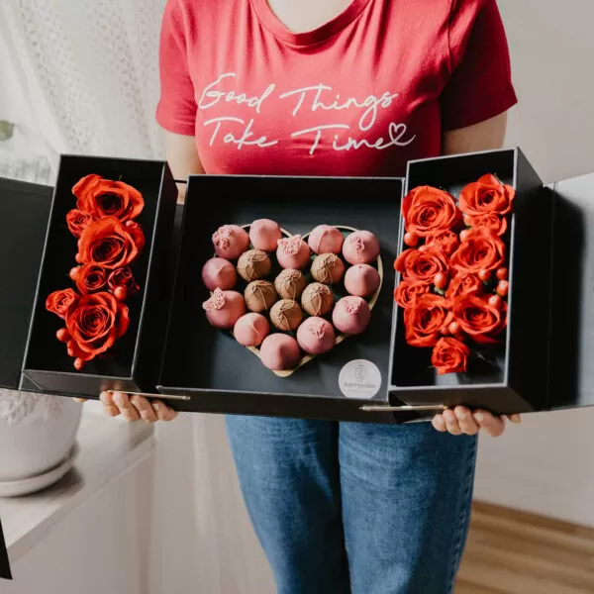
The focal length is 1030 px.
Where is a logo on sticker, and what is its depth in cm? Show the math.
Location: (359, 379)
Endpoints: (339, 380), (380, 378)
Apparent size = sqrt((380 - 339)^2 + (380 - 378)^2) = 41 px
True size ≈ 4.6 cm
Distance from the camera = focal length * true size / apparent size = 1030 * 4.6 / 41 = 115.6 cm
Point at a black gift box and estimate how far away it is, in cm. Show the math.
Location: (526, 297)
Endpoints: (480, 406), (510, 148)
Apparent size = sqrt((510 - 480)^2 + (406 - 148)^2) = 260 px
True size ≈ 27.1 cm
Distance from the camera = focal length * true size / apparent size = 1030 * 27.1 / 260 = 107.4 cm
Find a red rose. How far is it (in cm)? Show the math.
Location: (108, 198)
Endpoints: (72, 189), (144, 206)
Apparent size = sqrt((144 - 72)^2 + (206 - 189)^2) = 74 px
True size ≈ 8.2 cm
Distance from the camera = focal length * true size / apparent size = 1030 * 8.2 / 74 = 114.1 cm
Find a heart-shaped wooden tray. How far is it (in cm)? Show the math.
Location: (336, 292)
Endpoints: (280, 375), (355, 229)
Apparent size = sqrt((355 - 280)^2 + (375 - 229)^2) = 164 px
True size ≈ 18.6 cm
Distance from the camera = focal length * true size / apparent size = 1030 * 18.6 / 164 = 116.8 cm
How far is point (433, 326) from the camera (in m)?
1.053
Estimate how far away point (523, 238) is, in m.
1.061
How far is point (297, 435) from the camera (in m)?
1.271
